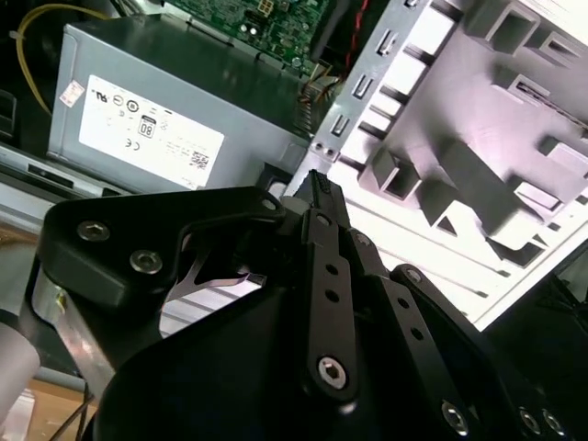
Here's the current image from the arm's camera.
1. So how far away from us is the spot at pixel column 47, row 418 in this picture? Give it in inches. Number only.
34.4
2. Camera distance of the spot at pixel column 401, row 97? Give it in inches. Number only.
13.6
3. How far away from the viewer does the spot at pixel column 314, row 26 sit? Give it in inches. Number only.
11.9
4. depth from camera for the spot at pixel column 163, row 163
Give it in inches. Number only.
8.6
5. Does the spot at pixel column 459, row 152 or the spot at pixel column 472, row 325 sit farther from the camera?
spot at pixel column 459, row 152
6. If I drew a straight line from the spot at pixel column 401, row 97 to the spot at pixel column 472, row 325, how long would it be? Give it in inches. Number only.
11.2
